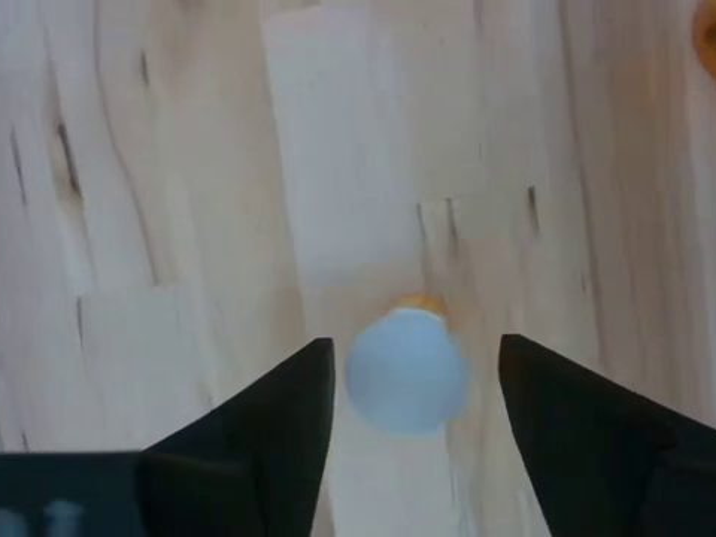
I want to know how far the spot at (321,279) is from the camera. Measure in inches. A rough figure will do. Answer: 7 in
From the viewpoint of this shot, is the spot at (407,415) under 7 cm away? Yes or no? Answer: no
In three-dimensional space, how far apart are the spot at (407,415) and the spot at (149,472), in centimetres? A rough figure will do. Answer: 8 cm
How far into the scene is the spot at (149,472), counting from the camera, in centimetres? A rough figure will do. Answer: 4 cm
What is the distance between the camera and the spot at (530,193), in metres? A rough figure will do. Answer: 0.16 m
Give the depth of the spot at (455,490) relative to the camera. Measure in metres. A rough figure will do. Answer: 0.17 m
